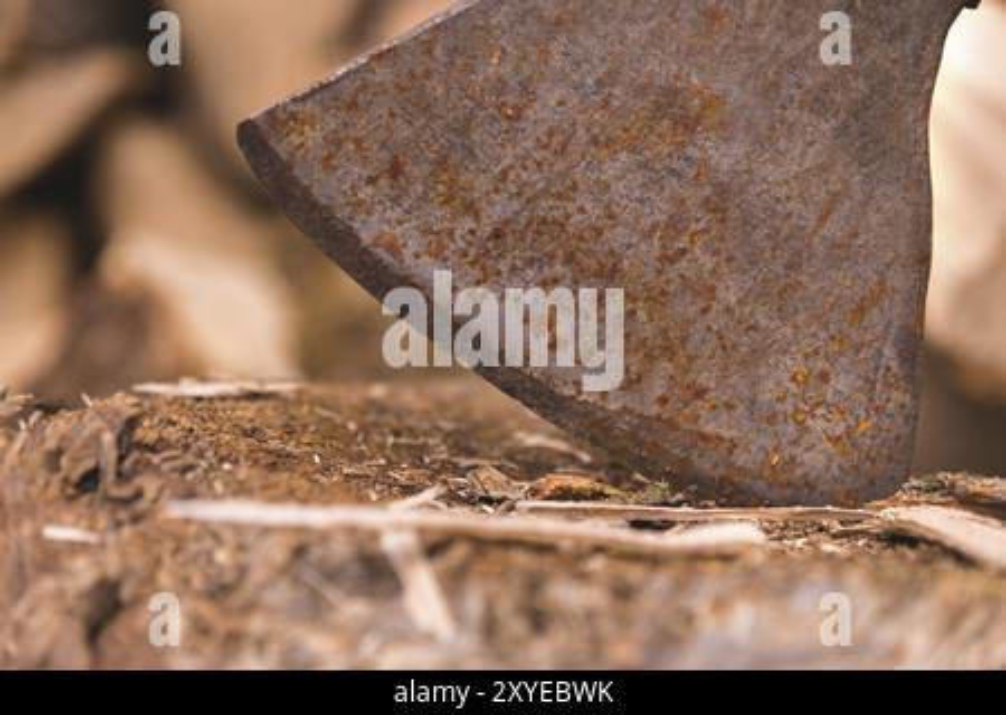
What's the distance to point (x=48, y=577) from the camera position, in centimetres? ~27.1 cm
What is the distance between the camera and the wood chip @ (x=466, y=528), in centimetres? ~26.4 cm
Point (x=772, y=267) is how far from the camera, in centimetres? ~31.6 cm
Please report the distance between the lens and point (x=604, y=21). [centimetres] ~30.8 cm
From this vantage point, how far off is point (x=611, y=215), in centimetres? ~31.0 cm
